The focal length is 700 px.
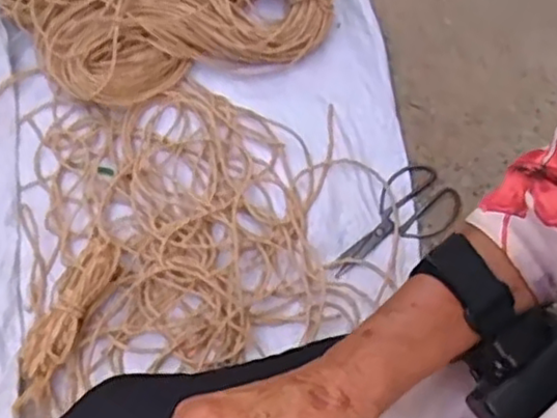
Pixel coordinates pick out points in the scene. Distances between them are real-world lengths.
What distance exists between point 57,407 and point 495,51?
0.853m

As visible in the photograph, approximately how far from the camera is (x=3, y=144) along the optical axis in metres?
1.092

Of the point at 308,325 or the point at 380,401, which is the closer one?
the point at 380,401

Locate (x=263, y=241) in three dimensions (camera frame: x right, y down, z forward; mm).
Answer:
(-19, 44, 969)

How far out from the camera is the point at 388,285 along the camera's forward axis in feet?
3.071

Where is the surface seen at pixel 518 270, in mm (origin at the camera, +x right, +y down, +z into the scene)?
(123, 31, 354)

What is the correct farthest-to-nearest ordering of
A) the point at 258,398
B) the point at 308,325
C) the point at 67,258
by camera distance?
the point at 67,258 > the point at 308,325 > the point at 258,398

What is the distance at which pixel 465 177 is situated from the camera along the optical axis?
0.995m

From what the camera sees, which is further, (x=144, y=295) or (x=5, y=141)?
(x=5, y=141)

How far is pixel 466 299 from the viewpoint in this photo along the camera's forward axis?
350mm

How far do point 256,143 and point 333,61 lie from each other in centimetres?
19.3

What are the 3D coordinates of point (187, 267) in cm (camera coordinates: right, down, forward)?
(-12.1, 7.7, 94.5)

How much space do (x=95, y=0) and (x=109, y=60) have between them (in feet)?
0.392

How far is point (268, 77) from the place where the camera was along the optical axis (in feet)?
3.667

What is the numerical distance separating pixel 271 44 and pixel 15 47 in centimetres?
43.7

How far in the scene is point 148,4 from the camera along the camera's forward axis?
1.120 metres

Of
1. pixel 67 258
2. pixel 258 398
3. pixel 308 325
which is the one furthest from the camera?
pixel 67 258

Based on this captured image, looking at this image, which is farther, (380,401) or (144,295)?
(144,295)

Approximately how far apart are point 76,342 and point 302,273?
30.6 centimetres

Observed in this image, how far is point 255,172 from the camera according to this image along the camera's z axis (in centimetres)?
104.9

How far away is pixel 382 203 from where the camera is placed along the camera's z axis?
39.23 inches

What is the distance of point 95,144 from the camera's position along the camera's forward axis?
109.2cm

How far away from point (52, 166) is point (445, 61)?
0.632 m
